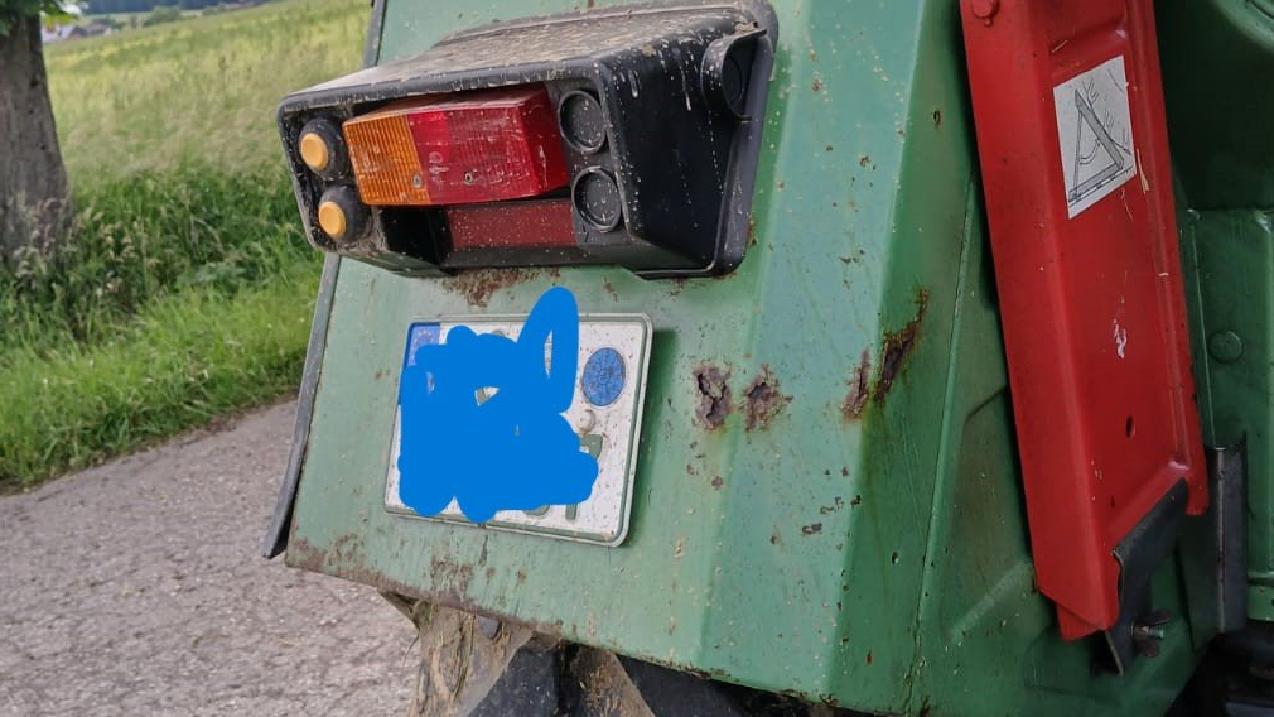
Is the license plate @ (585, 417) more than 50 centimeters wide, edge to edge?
Nope
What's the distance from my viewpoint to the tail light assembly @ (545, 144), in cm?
Roughly 228 centimeters
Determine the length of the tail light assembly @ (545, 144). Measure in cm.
Roughly 43 centimeters
